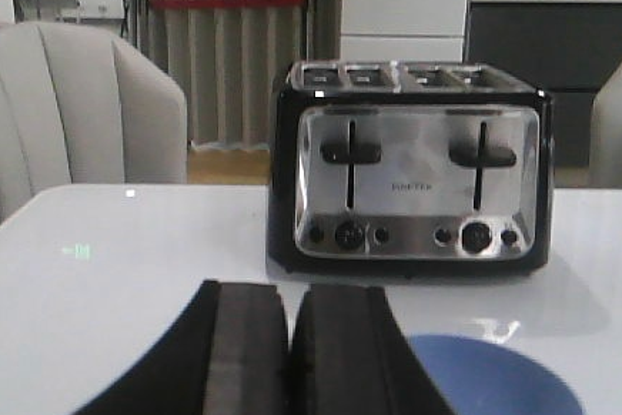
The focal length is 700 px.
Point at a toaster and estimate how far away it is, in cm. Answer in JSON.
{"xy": [411, 167], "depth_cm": 62.4}
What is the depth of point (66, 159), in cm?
155.5
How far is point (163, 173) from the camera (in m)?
1.629
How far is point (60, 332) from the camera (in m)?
0.554
